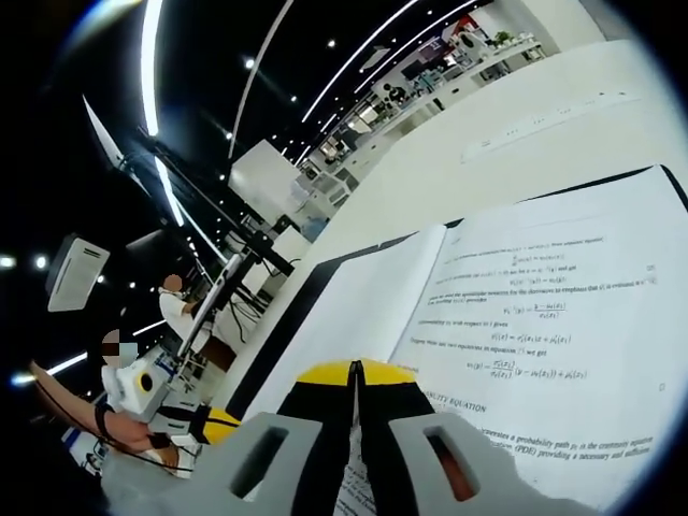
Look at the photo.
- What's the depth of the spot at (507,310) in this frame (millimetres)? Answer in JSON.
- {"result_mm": 88}
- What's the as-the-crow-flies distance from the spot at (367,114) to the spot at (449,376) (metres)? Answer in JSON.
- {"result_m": 5.839}
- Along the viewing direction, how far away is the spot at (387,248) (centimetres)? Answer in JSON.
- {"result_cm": 24.4}
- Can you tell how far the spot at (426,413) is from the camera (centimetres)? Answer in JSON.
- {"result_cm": 6.1}
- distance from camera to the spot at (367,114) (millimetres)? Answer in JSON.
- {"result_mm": 4649}
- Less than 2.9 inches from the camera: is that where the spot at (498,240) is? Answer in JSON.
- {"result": false}
